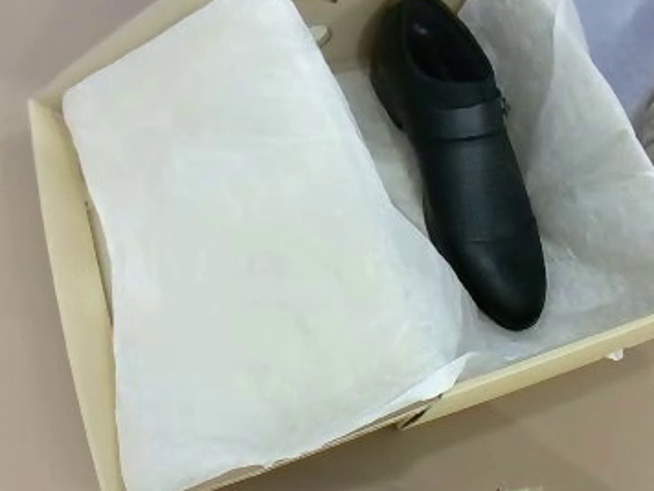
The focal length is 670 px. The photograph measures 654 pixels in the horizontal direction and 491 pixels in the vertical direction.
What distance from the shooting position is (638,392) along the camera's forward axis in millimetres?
479

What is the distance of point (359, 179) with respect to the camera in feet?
1.298

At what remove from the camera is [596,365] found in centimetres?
48.5

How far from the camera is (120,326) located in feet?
1.477

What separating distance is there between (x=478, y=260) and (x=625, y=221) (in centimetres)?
11.5

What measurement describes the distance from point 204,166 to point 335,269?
0.416 feet

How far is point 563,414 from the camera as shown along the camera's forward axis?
466mm

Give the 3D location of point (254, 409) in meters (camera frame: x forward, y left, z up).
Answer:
(0.379, 0.043, -0.095)

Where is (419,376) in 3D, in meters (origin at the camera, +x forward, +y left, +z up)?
(0.348, -0.050, -0.069)

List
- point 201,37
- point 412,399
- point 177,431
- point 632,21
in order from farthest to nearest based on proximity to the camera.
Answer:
point 632,21 > point 201,37 > point 177,431 > point 412,399

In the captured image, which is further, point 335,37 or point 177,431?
point 335,37

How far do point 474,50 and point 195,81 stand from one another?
0.703ft

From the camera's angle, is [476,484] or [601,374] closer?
[476,484]

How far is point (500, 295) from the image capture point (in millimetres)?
473

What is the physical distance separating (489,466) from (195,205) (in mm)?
275

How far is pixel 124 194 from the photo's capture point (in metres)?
0.477

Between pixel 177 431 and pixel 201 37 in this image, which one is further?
pixel 201 37

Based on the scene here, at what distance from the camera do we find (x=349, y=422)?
35.0 cm

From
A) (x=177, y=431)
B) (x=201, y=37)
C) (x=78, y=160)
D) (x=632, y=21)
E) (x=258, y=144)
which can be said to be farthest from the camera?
(x=632, y=21)

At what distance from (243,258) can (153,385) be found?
0.333ft

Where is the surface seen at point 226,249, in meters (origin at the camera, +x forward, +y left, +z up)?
(0.422, 0.064, -0.002)

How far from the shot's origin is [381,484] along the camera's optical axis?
43.5 centimetres

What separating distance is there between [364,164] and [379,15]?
0.203 m
